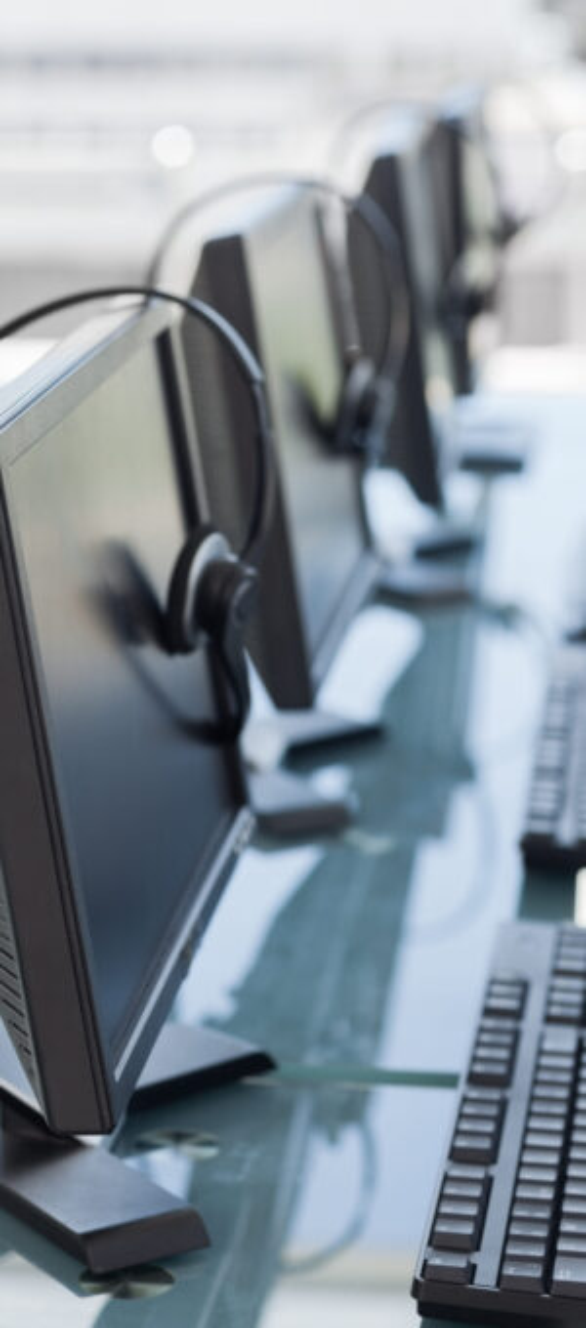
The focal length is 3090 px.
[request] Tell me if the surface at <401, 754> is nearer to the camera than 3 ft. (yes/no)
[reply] No.
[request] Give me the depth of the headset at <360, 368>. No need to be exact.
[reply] About 7 ft.
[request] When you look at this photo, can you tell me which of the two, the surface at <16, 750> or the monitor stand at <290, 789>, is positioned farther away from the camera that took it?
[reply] The monitor stand at <290, 789>.
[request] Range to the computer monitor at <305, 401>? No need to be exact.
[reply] About 6 ft.
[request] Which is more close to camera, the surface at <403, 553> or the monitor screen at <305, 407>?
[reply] The monitor screen at <305, 407>.
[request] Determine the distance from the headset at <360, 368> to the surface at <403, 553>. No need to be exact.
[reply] About 2 ft.
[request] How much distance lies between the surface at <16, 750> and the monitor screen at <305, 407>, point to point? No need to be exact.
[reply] About 2 ft.
